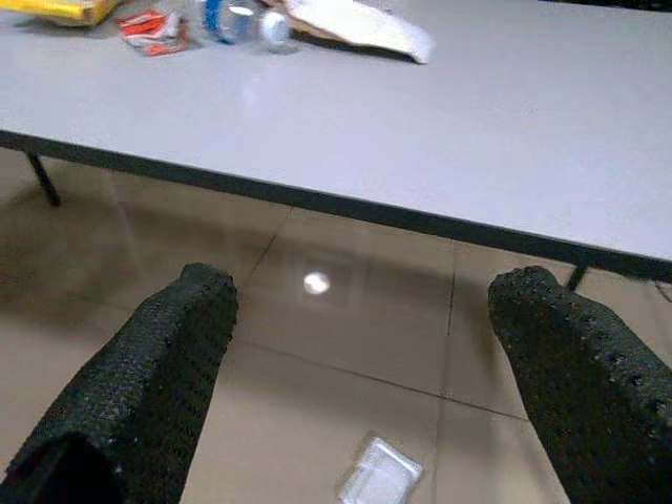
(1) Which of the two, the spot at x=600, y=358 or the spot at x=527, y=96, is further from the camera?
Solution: spot at x=527, y=96
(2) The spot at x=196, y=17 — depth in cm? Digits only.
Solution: 46.2
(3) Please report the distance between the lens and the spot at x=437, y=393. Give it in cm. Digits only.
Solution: 90.5
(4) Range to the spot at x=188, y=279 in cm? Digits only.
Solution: 8.9
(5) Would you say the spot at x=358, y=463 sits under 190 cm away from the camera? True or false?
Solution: True
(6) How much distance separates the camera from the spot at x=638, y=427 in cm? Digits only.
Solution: 5.8
